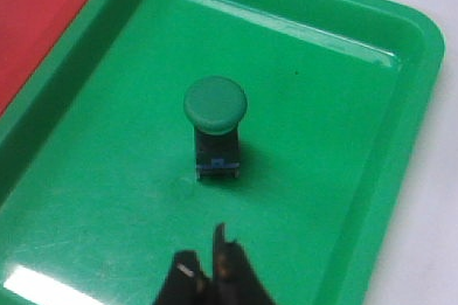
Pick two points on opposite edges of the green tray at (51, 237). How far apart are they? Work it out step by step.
Actual size ≈ 25.7 cm
Opposite edges: (3, 117), (381, 241)
Apparent size = √((381 − 3)² + (241 − 117)²) = 398 px
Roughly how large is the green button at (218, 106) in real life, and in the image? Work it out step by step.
Actual size ≈ 3.7 cm
Opposite edges: (187, 91), (241, 118)
Apparent size = √((241 − 187)² + (118 − 91)²) = 60 px
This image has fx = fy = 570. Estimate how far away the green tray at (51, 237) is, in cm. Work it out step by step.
Distance from the camera = focal length × actual size ÷ apparent size = 570 × 25.7 ÷ 398 = 36.8 cm
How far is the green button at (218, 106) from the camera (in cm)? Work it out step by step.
Distance from the camera = focal length × actual size ÷ apparent size = 570 × 3.7 ÷ 60 = 35.1 cm
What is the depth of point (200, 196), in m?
0.389
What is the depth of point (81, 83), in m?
0.434
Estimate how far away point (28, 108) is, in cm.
39.7
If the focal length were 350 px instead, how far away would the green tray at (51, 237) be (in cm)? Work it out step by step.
Distance from the camera = focal length × actual size ÷ apparent size = 350 × 25.7 ÷ 398 = 22.6 cm
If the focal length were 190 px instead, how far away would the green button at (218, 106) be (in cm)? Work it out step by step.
Distance from the camera = focal length × actual size ÷ apparent size = 190 × 3.7 ÷ 60 = 11.7 cm
